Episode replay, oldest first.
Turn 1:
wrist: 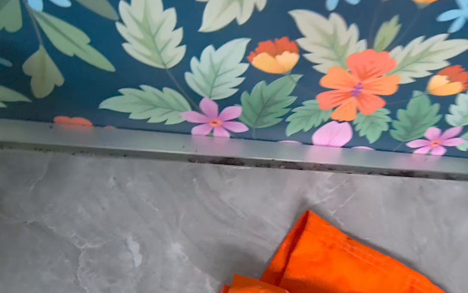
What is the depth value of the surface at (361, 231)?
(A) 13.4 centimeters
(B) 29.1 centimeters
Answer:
B
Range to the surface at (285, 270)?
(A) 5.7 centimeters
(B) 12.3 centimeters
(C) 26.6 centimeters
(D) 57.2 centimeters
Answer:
C
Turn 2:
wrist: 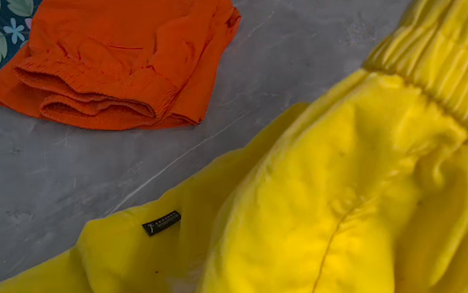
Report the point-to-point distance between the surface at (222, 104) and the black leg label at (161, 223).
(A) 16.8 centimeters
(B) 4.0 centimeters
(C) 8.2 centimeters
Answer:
A
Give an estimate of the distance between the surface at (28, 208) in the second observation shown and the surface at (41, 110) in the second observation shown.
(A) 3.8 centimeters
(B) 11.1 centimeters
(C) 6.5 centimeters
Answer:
B
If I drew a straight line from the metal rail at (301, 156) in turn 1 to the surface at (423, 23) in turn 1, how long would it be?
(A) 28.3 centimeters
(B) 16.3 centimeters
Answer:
B
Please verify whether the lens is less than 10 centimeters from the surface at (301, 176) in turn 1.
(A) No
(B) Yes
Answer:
A
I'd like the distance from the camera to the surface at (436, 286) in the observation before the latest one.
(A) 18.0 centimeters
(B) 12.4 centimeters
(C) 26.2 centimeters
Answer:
C
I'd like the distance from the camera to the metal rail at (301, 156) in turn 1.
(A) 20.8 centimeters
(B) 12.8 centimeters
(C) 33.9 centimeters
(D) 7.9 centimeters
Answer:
C
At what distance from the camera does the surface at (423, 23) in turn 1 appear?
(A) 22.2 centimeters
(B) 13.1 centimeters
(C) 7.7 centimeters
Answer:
A
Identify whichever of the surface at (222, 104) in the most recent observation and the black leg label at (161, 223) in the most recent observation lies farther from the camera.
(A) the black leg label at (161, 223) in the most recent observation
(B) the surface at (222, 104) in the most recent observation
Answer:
B
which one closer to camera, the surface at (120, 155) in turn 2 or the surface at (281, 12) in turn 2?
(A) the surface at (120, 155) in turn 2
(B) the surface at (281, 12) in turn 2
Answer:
A
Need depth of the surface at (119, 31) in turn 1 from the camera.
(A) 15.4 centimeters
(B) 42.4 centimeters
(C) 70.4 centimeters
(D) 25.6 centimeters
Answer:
D
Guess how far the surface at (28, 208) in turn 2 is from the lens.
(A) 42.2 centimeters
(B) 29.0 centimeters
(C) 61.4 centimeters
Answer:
A
